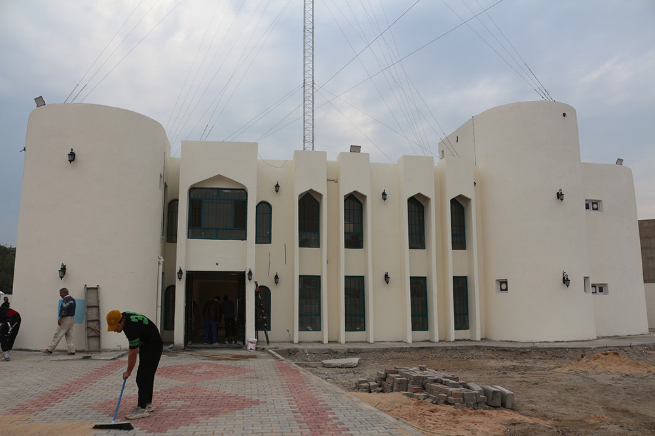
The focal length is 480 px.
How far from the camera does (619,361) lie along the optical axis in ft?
43.5

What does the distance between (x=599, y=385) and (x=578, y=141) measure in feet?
38.5

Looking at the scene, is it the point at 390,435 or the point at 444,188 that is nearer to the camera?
the point at 390,435

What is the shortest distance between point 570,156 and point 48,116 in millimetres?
18757

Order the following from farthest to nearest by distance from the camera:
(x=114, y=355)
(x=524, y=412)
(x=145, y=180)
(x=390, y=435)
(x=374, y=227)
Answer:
(x=374, y=227), (x=145, y=180), (x=114, y=355), (x=524, y=412), (x=390, y=435)

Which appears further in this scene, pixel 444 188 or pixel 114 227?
pixel 444 188

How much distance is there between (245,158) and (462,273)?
9.60 m

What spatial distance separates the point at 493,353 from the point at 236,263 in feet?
31.0

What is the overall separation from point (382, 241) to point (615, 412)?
1095 centimetres

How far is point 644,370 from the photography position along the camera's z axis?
501 inches

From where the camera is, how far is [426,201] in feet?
62.5

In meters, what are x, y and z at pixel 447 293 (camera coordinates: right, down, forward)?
(4.68, 2.95, 18.73)

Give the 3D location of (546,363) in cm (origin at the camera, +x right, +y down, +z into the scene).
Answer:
(682, 452, 1497)

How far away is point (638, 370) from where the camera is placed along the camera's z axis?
1279 centimetres

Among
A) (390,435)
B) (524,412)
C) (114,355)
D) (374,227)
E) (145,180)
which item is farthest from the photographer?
(374,227)

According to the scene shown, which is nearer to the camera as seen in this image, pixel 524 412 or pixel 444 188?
pixel 524 412

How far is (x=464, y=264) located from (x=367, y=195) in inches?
195

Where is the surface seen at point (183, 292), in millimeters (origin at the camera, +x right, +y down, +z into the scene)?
(-4846, 2506, 16203)

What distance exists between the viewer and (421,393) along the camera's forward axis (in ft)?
29.7

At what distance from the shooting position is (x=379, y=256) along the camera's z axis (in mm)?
18547

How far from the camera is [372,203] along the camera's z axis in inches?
740

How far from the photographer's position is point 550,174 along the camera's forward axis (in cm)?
1862

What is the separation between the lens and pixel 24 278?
14219 mm
